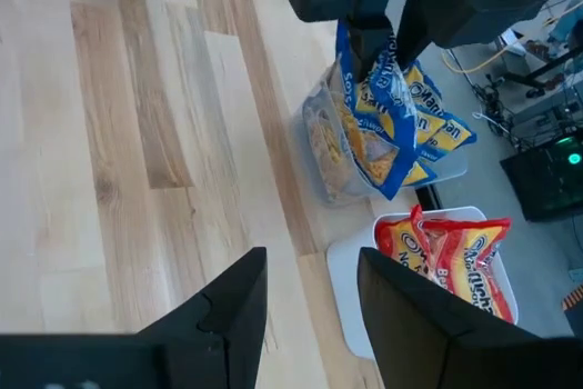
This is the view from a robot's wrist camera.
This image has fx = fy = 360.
Projected onto the approach axis, the distance from the fingertips to the blue-trimmed crinkly plastic noodle packet at [375, 105] comes to 23 cm.
Projected onto the approach axis, the distance from the fingertips to the Maruchan packet at [464, 242] comes to 23 cm.
Projected onto the approach axis, the distance from the fingertips to the white bin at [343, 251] comes to 23 cm.
In the camera picture, the vertical way to aim at the blue-trimmed crinkly plastic noodle packet at [375, 105] is up.
In this image, the blue-trimmed crinkly plastic noodle packet at [375, 105] sits on the gripper's right.
